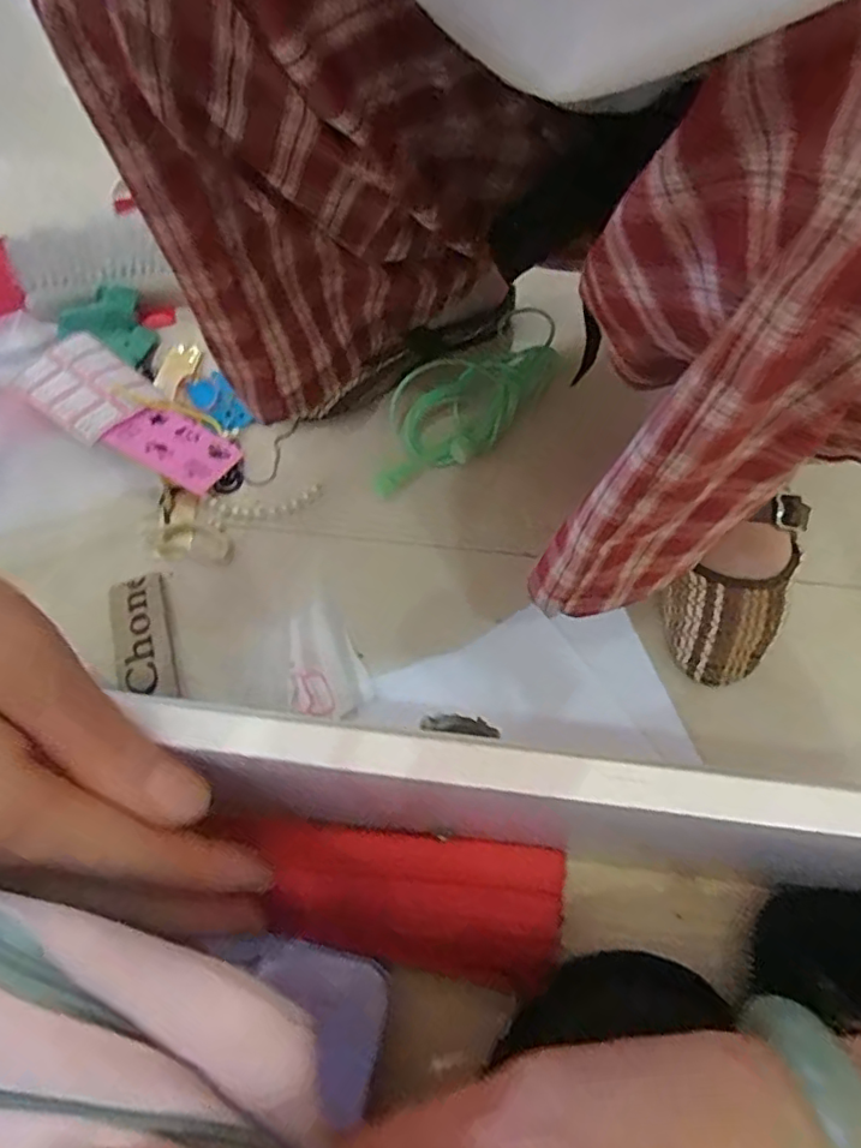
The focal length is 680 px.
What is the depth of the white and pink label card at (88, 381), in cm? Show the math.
Endpoints: (45, 349), (120, 424)
Physical span: about 9.4 cm
Span in pixels = sqrt((120 - 45)^2 + (424 - 349)^2) = 106 px
Distance = focal length * physical span / span in pixels = 680 * 9.4 / 106 = 60.3 cm
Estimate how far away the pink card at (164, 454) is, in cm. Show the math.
Endpoints: (126, 419), (225, 476)
Physical span: about 9.9 cm
Span in pixels = sqrt((225 - 126)^2 + (476 - 419)^2) = 114 px
Distance = focal length * physical span / span in pixels = 680 * 9.9 / 114 = 59.1 cm
